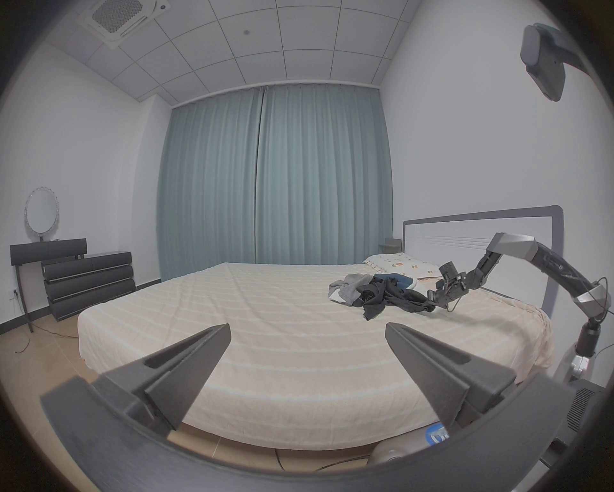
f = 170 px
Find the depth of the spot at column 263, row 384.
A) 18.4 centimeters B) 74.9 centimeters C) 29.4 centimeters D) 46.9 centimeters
C) 29.4 centimeters
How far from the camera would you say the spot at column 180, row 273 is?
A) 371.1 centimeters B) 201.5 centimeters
B) 201.5 centimeters
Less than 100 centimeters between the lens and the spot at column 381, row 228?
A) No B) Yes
A) No
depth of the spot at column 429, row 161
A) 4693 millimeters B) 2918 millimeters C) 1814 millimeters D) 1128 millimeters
D) 1128 millimeters
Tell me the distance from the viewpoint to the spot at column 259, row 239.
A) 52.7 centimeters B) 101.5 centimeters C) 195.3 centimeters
C) 195.3 centimeters
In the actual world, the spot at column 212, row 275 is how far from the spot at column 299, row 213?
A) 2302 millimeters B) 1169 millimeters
B) 1169 millimeters
